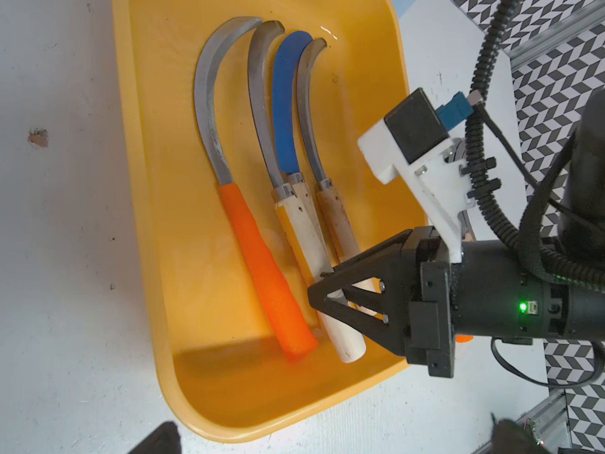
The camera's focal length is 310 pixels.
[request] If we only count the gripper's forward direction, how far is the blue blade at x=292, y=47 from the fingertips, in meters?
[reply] I'd say 0.286 m.
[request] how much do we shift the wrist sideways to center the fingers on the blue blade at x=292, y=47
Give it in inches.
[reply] Just about 0.7 in to the left.
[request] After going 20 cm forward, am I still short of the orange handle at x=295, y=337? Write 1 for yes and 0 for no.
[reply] 0
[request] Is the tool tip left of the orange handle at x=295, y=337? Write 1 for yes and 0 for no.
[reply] 0
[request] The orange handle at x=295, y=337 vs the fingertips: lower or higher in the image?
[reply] In the image, the orange handle at x=295, y=337 appears higher than the fingertips.
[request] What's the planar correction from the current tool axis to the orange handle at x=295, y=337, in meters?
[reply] Go 0.013 m to the left and 0.090 m down.
